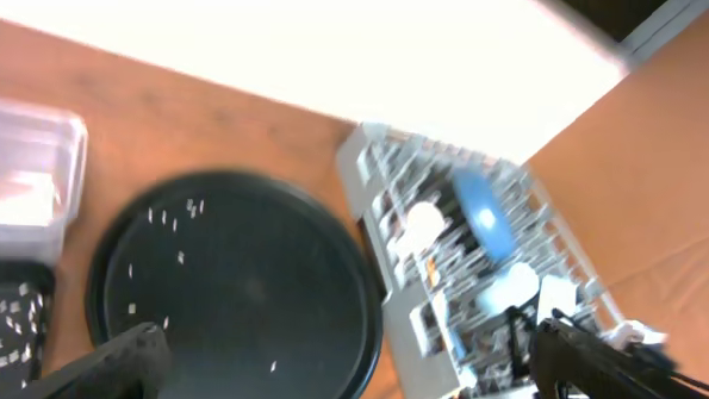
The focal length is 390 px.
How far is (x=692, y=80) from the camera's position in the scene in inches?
32.79

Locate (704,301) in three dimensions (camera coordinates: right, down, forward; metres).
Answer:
(0.694, 0.203, 0.765)

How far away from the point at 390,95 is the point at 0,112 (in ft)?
2.098

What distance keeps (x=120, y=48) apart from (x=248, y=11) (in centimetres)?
21.3

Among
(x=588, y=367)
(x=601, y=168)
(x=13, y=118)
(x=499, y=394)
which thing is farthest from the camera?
(x=601, y=168)

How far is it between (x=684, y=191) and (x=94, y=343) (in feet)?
3.471

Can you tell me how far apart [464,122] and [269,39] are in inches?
20.18

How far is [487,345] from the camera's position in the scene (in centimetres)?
62.6

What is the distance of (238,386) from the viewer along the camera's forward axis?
0.407 m

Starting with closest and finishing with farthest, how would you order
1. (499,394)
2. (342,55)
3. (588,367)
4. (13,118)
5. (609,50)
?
(588,367), (13,118), (499,394), (342,55), (609,50)

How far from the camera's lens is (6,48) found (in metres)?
0.514

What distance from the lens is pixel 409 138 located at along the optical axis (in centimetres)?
76.2

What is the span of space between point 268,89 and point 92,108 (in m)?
0.305

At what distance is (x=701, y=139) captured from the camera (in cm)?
80.6

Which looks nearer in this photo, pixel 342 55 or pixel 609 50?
pixel 342 55

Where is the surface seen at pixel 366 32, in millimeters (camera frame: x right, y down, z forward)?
(21, -300, 698)

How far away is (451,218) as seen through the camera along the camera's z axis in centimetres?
70.9

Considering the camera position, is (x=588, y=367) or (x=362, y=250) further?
(x=362, y=250)

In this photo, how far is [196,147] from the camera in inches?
22.89

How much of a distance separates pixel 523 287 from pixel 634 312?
1.483 feet

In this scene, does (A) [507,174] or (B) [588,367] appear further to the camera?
(A) [507,174]

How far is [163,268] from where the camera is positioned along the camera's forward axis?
0.443m

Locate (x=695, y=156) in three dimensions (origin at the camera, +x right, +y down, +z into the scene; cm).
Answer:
(71.1, -8.9, 80.9)
